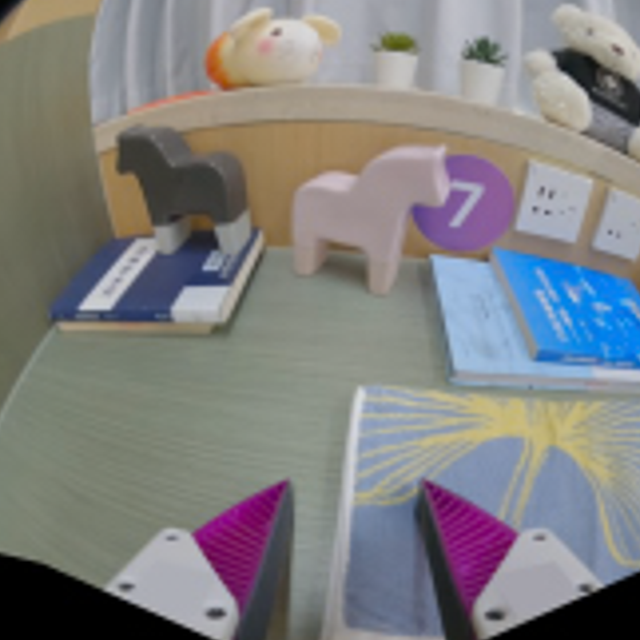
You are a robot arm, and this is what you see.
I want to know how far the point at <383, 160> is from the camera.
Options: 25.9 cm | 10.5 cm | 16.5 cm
25.9 cm
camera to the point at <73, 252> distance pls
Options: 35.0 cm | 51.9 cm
35.0 cm
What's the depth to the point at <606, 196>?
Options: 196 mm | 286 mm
286 mm
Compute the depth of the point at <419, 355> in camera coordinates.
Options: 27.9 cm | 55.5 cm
27.9 cm
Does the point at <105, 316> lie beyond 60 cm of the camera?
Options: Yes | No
No
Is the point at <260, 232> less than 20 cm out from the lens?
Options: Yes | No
No
